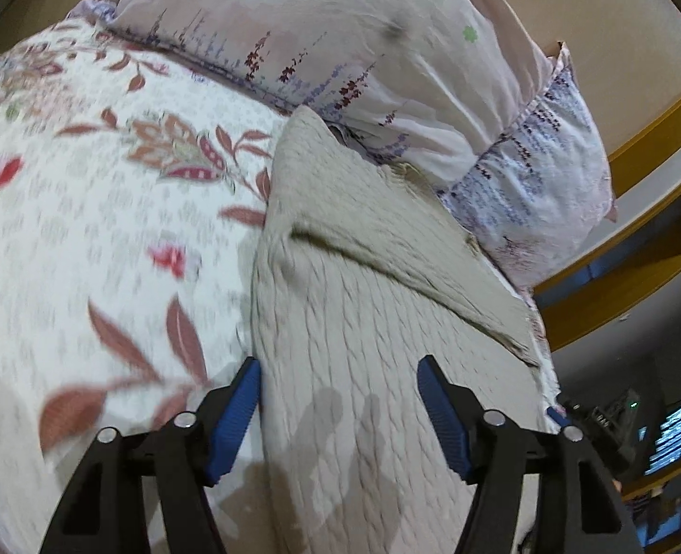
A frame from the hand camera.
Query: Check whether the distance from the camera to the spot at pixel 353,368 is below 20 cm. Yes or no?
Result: Yes.
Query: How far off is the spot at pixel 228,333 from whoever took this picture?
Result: 11.6 cm.
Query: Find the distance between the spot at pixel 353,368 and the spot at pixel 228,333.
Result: 6.7 cm.
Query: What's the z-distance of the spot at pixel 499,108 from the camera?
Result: 30.2 cm.
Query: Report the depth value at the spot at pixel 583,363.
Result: 163.4 cm.
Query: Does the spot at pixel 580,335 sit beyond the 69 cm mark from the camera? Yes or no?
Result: Yes.
